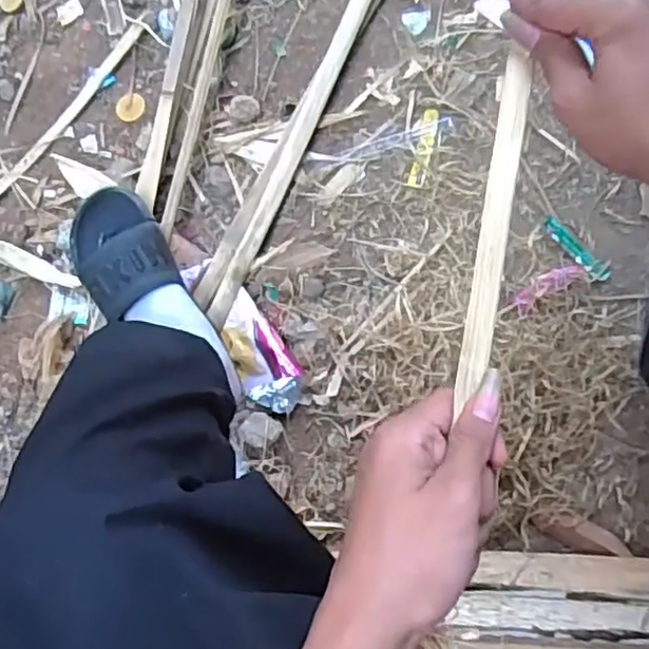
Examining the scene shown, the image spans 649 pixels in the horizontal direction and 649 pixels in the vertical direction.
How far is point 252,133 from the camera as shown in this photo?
2.664 feet

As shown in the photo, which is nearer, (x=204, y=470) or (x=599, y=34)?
(x=599, y=34)

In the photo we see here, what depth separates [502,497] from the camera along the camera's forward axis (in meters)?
0.75

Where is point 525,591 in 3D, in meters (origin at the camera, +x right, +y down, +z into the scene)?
(0.185, 0.247, 0.637)

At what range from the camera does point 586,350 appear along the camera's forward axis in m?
0.75

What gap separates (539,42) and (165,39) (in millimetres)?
587

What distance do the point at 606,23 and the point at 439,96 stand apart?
46.9cm

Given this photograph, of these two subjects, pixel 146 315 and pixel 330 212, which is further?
pixel 330 212

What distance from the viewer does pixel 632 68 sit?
0.33m

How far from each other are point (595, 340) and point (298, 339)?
0.33 m

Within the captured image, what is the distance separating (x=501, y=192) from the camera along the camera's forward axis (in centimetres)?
36.1

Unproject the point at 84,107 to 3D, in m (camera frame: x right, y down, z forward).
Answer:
(-0.306, -0.277, 0.837)

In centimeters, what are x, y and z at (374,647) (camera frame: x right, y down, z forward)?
(2.0, 13.3, 28.1)

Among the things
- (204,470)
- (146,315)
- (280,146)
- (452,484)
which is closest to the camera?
(452,484)

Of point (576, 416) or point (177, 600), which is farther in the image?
point (576, 416)

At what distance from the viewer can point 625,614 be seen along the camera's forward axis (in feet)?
1.89

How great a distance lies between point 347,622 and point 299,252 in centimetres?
55.5

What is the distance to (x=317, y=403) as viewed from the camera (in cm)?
80.2

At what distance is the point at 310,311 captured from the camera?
79.6 centimetres

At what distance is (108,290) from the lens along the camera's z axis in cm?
70.9

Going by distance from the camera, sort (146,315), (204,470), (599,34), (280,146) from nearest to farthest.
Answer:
(599,34) < (204,470) < (146,315) < (280,146)

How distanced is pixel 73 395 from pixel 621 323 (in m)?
0.58

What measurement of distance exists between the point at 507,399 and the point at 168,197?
1.473 ft
